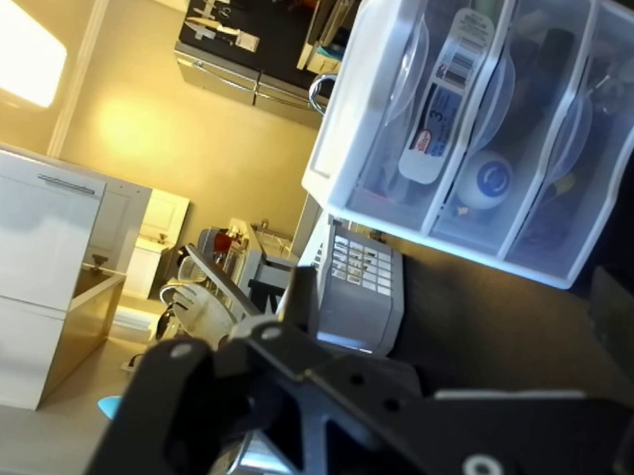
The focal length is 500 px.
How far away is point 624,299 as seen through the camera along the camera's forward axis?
13.1cm

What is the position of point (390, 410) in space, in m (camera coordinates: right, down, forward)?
(0.012, 0.029, 0.083)

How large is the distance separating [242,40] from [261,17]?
7.93 inches

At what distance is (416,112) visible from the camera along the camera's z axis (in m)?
0.285

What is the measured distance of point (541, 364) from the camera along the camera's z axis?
0.320 metres

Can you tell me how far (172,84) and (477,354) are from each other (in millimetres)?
3830

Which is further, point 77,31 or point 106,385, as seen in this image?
point 77,31

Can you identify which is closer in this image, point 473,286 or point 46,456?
point 473,286

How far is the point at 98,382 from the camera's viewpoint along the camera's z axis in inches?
77.78

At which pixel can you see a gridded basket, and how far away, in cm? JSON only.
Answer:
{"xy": [364, 290], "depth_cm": 60.0}

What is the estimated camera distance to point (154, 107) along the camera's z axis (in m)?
3.830

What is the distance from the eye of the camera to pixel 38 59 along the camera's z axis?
10.575ft

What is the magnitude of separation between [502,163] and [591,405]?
22.8 cm

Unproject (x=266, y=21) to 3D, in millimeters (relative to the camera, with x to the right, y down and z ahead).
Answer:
(-330, -1448, 3423)

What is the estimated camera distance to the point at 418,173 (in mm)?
293

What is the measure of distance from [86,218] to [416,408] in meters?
1.688

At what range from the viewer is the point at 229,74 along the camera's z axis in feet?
11.473

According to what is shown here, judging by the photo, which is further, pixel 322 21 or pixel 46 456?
pixel 322 21
